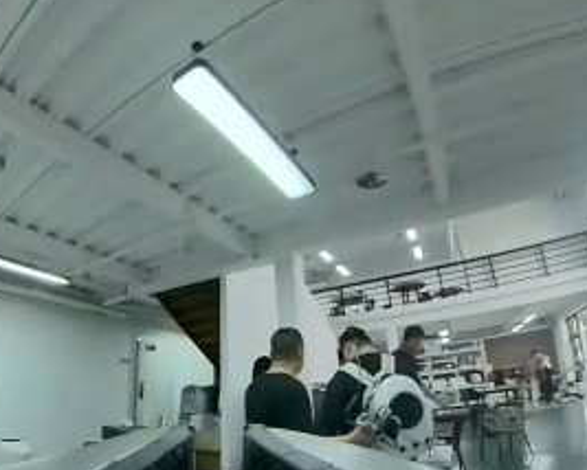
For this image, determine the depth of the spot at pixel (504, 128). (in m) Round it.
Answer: 2.3
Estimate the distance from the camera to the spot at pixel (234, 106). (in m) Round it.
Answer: 1.5
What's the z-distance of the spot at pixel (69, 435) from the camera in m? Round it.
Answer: 3.7
